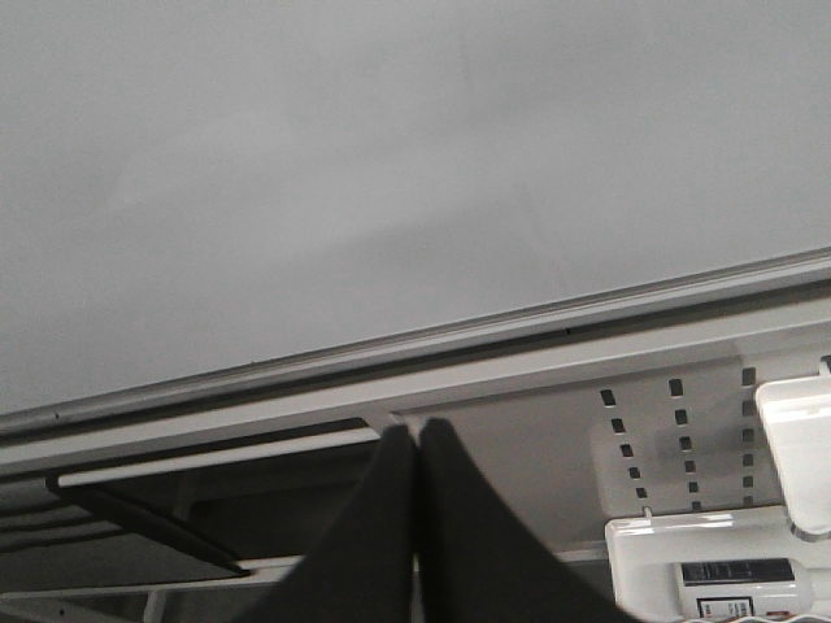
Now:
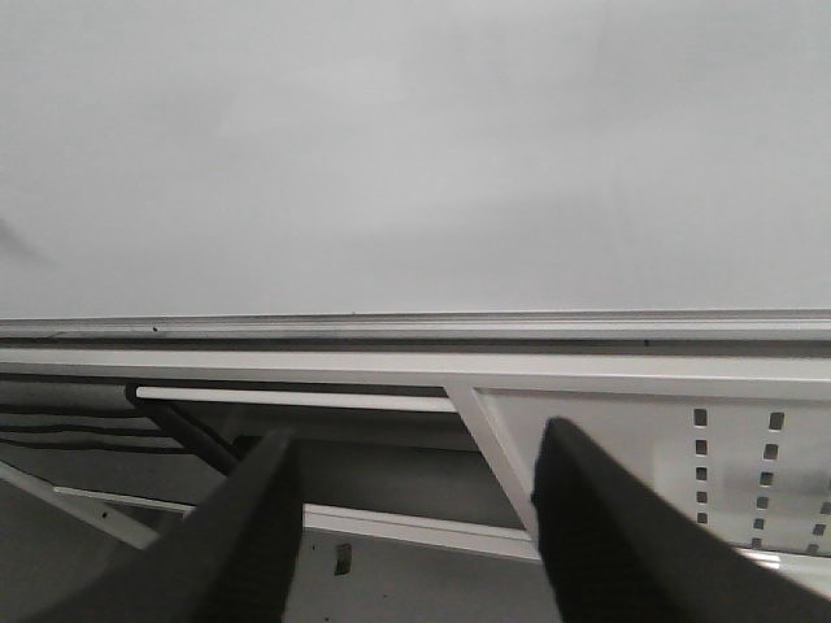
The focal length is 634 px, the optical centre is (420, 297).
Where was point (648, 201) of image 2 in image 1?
[494, 208]
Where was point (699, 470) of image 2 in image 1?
[623, 448]
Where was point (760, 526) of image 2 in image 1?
[695, 489]
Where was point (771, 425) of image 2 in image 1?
[673, 391]
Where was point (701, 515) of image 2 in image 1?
[640, 490]
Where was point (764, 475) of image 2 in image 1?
[682, 440]
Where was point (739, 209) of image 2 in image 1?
[577, 201]
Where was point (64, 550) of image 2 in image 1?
out of view
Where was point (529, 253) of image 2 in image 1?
[402, 274]
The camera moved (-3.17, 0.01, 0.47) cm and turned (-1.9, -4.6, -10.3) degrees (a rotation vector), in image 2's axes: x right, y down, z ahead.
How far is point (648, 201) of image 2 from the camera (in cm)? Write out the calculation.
In image 1: (494, 208)
Lens distortion: small
With the camera's turn undone = (494, 208) rotated by (1.9, 4.6, 10.3) degrees = (563, 205)
Shift in x = 563 - 648 = -85 px
Pixels from centre = 563 - 420 = 143 px
Depth = (focal length * move right - pixels from centre * move ahead) / shift = (634 * (-3.17) - 143 * 0.47) / (-85) = (-2009.78 - 67.21) / (-85) = -2076.99 / (-85) = 24.4 cm
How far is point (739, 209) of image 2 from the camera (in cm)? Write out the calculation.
In image 1: (577, 201)
Lens distortion: small
With the camera's turn undone = (577, 201) rotated by (1.9, 4.6, 10.3) degrees = (650, 212)
Shift in x = 650 - 739 = -89 px
Pixels from centre = 650 - 420 = 230 px
Depth = (focal length * move right - pixels from centre * move ahead) / shift = (634 * (-3.17) - 230 * 0.47) / (-89) = (-2009.78 - 108.1) / (-89) = -2117.88 / (-89) = 23.8 cm
